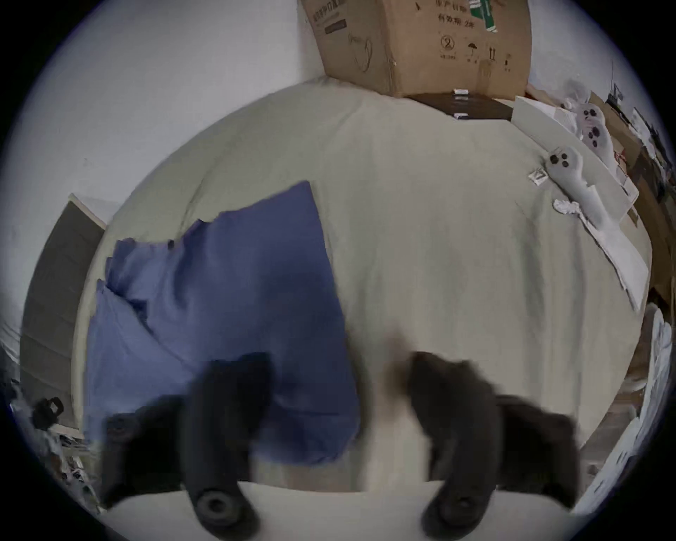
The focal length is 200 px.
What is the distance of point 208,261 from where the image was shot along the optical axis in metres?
0.172

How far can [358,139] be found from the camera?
21.4 cm

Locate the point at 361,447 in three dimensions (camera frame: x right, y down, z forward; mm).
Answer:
(13, 99, 83)

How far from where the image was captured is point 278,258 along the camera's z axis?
0.504ft

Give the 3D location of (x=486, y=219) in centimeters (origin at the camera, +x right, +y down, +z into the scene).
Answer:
(12.1, -4.2, 13.0)

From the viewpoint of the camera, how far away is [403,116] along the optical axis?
232mm

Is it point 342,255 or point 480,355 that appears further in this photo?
point 342,255

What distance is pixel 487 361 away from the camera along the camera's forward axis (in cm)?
8.9

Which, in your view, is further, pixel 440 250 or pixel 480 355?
pixel 440 250

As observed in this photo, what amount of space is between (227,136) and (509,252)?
1.852 ft

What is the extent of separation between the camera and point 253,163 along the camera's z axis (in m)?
0.244

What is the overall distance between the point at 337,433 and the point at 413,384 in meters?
0.051

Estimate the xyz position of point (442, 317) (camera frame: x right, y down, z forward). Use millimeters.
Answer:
(63, 28, 108)

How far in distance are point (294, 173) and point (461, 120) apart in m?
0.265

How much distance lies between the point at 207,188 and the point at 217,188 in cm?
2.8

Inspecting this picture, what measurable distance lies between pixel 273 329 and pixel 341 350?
4.9 centimetres

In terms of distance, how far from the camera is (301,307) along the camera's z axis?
0.429ft

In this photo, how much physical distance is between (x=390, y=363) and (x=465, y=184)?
0.545ft

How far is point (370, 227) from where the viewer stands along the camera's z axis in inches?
5.86

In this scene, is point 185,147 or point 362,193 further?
point 185,147

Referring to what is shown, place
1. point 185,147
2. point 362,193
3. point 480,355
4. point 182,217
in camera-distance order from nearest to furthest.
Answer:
point 480,355 → point 362,193 → point 182,217 → point 185,147

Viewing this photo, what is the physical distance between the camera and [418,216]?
0.145 metres

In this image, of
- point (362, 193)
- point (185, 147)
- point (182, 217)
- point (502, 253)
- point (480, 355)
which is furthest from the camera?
point (185, 147)
